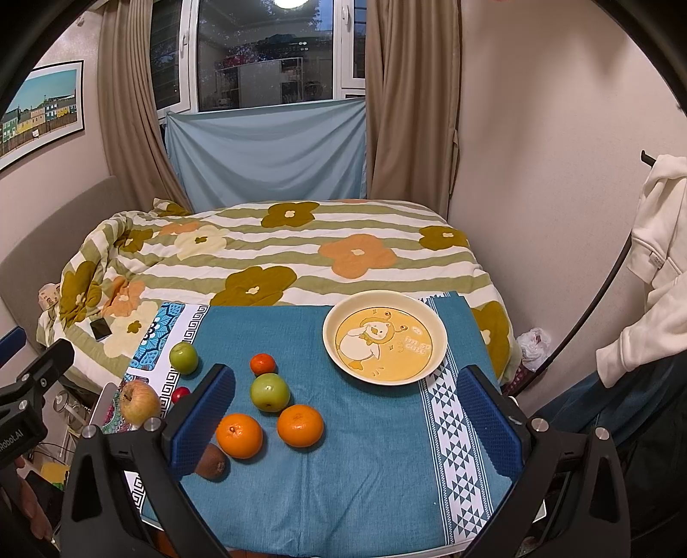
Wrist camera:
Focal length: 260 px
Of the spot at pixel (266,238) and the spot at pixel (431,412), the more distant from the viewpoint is the spot at pixel (266,238).
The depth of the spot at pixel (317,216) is 47.0 inches.
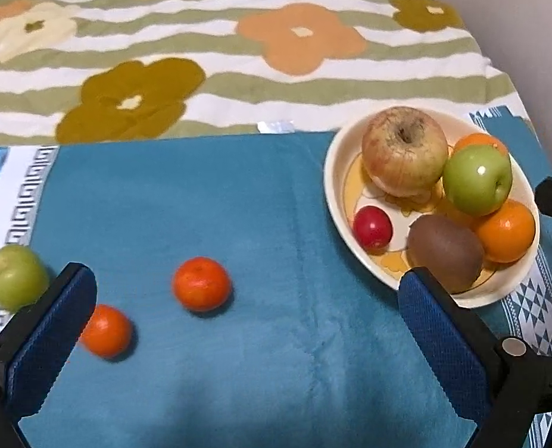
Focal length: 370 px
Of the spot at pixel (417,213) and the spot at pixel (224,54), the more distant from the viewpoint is the spot at pixel (224,54).
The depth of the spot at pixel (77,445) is 7.5 inches.
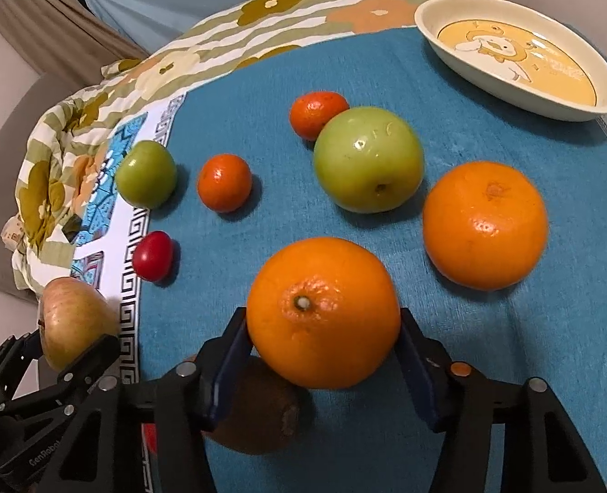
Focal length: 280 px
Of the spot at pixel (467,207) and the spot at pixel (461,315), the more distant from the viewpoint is the spot at pixel (461,315).
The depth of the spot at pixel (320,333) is 3.4 inches.
